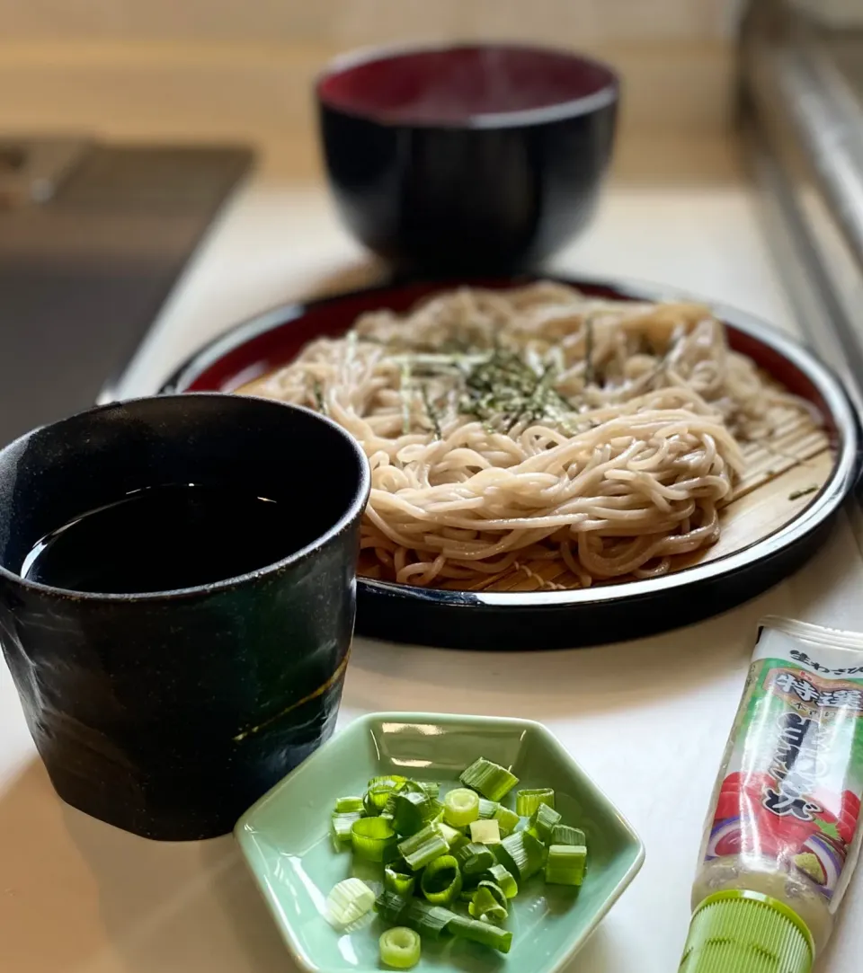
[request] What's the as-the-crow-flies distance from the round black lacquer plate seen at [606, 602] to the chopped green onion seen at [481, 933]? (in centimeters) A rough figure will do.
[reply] 12 cm
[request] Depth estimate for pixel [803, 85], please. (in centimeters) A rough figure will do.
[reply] 82 cm
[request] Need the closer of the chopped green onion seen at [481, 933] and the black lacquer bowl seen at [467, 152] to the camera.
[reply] the chopped green onion
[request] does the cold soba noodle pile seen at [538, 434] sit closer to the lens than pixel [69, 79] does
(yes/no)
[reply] yes
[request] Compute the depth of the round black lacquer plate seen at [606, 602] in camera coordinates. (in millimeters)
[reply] 525 mm
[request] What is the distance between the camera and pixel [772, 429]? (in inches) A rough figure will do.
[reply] 25 in
